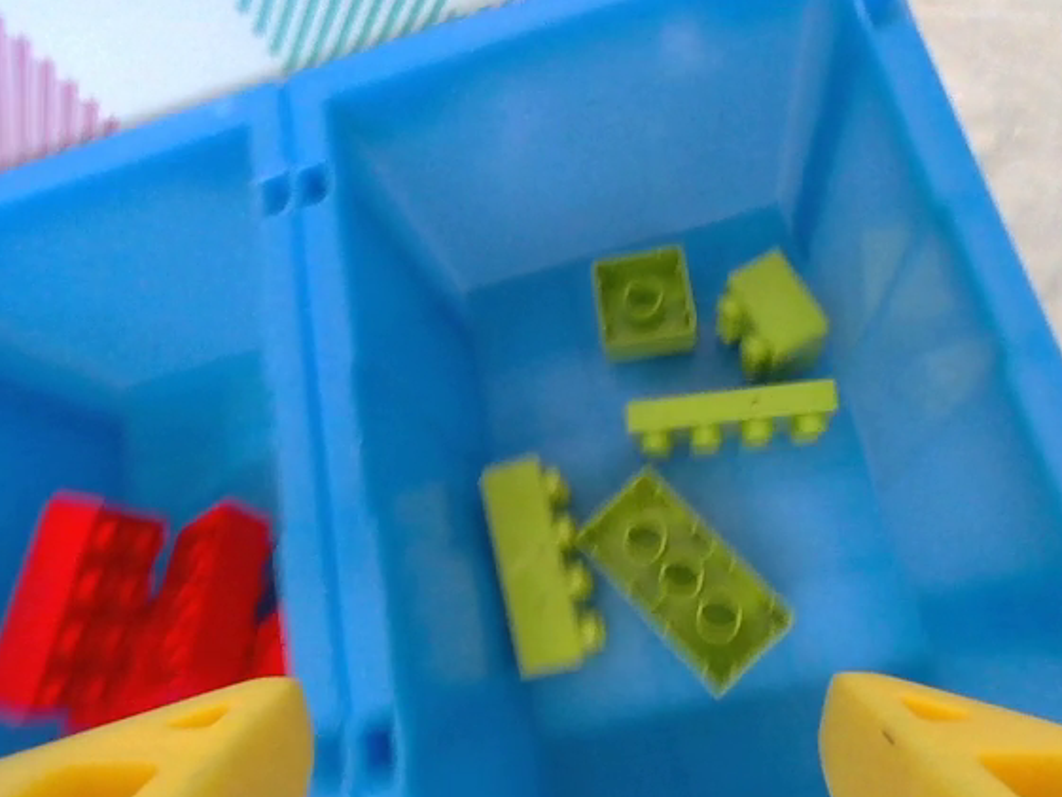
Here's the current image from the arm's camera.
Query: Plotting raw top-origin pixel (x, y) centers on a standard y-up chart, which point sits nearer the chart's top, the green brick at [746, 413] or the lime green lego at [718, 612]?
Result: The lime green lego.
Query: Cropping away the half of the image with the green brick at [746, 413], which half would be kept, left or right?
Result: Left.
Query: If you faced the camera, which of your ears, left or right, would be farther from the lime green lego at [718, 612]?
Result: Right.
